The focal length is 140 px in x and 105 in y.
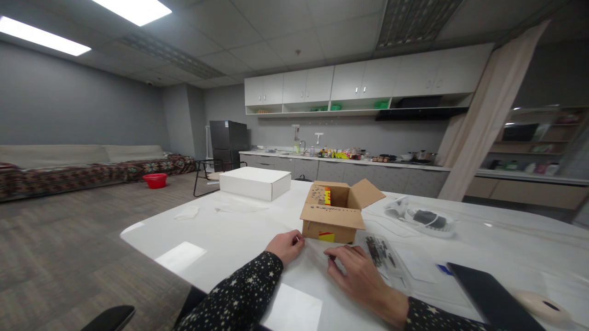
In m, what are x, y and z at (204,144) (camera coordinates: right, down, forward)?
(-2.431, -0.846, 3.930)

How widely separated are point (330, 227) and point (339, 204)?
20.9cm

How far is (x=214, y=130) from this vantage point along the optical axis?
3.06 m

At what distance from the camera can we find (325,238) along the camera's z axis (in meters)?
0.44

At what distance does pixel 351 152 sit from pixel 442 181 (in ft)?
4.45

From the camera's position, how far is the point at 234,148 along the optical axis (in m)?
2.90

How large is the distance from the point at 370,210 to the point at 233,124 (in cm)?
297.2

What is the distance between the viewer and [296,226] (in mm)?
544

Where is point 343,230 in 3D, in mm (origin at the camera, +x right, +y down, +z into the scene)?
(145, 242, 421)

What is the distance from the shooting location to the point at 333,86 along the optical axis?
6.971 feet

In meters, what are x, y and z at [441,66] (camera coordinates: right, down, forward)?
(1.633, -1.494, 1.611)

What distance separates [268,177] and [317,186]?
0.28 meters

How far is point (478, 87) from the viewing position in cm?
153.9

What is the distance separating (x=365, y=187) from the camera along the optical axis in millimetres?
480

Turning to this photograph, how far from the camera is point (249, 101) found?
2765 mm

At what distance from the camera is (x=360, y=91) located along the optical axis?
79.33 inches
